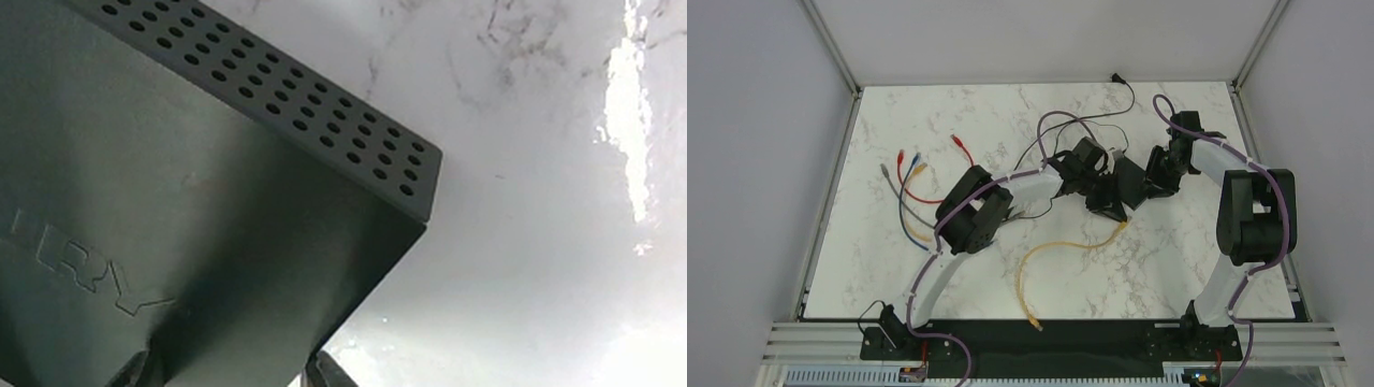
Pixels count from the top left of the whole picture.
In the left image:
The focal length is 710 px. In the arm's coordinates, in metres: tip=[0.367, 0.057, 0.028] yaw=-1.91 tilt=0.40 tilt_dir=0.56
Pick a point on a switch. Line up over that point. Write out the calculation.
Switch: pixel (24, 160)
Going straight down, the gripper lands at: (230, 366)
Gap right in the picture ≈ -0.037 m
Gap up in the picture ≈ 0.045 m
Picture right, in the arm's axes = (cos(yaw), sin(yaw)) = (cos(-1.91), sin(-1.91)) = (-0.333, -0.943)
Picture up, in the arm's axes = (-sin(yaw), cos(yaw)) = (0.943, -0.333)
Move = gap right × picture right + gap up × picture up = -0.037 × (-0.333, -0.943) + 0.045 × (0.943, -0.333) = (0.055, 0.020) m
New position = tip + move = (0.367, 0.057) + (0.055, 0.020) = (0.422, 0.077) m
Distance to move = √(0.055² + 0.020²) = 0.059 m
Lined up before moving (within 0.02 m)? 0.059 ≥ 0.02, so no
